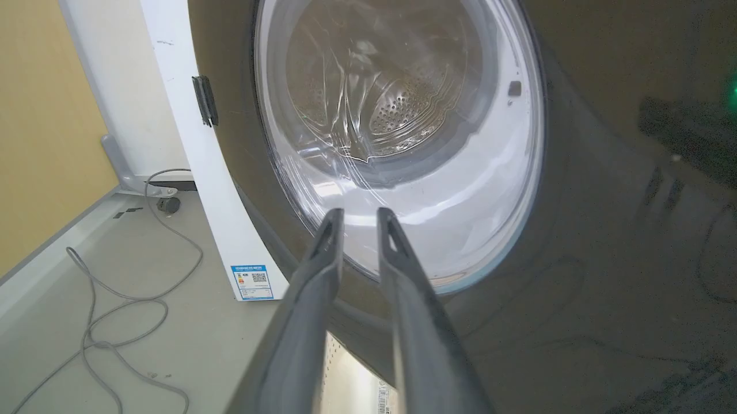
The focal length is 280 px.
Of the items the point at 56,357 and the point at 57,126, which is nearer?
the point at 56,357

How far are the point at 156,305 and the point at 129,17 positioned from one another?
0.769 meters

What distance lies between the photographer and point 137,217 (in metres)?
0.934

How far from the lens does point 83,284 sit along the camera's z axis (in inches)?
27.38

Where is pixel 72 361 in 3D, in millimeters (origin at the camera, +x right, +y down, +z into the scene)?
(-592, 329, 533)

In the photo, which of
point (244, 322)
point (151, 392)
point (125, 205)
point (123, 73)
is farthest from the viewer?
point (125, 205)

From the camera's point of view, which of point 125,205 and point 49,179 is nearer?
point 49,179

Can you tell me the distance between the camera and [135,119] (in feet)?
2.931

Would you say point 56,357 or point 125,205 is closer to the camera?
point 56,357

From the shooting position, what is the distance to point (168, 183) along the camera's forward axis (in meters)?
1.005

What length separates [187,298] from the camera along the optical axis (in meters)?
0.668

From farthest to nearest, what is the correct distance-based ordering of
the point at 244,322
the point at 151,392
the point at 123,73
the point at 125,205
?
the point at 125,205 > the point at 123,73 > the point at 244,322 > the point at 151,392

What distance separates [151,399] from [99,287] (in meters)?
0.385

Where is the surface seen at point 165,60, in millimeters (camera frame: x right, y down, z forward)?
(-256, -180, 352)

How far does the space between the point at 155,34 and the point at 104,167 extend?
79.7 centimetres

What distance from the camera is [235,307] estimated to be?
64.5 cm

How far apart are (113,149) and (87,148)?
0.277 ft

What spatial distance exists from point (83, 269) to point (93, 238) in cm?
14.9

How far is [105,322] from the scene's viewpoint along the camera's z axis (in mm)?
610

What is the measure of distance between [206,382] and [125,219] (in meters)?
0.710

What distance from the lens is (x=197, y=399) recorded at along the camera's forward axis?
0.487m

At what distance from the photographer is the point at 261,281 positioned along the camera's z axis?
591 mm

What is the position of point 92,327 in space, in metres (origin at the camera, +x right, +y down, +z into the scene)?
(-0.605, 0.285, 0.597)
